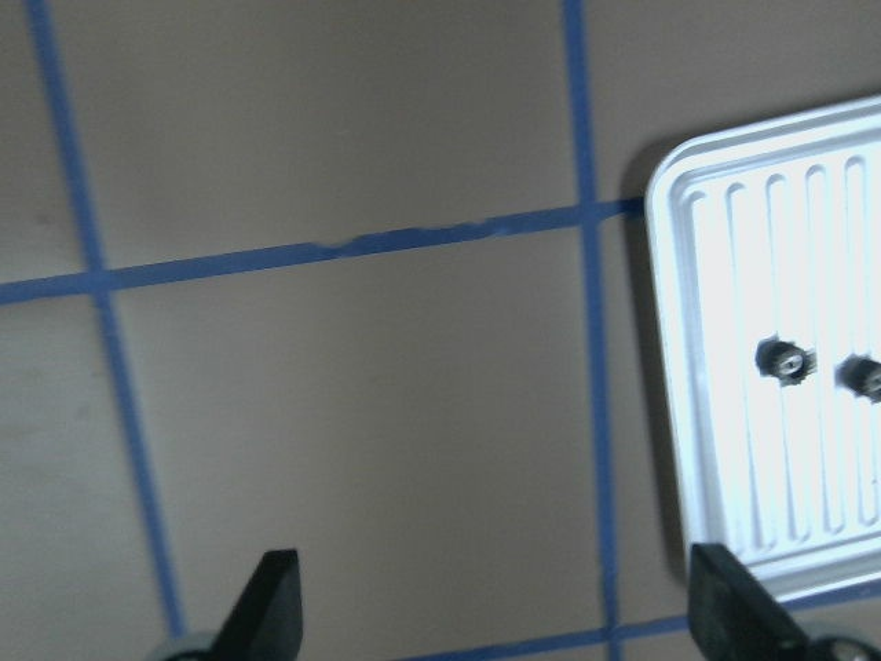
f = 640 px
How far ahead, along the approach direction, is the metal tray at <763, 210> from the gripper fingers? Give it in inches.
Around 6.6 in forward.
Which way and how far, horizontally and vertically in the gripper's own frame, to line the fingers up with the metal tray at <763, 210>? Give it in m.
The alignment correction needed for the metal tray at <763, 210> in the end effector's frame is 0.145 m to the right and 0.099 m up.
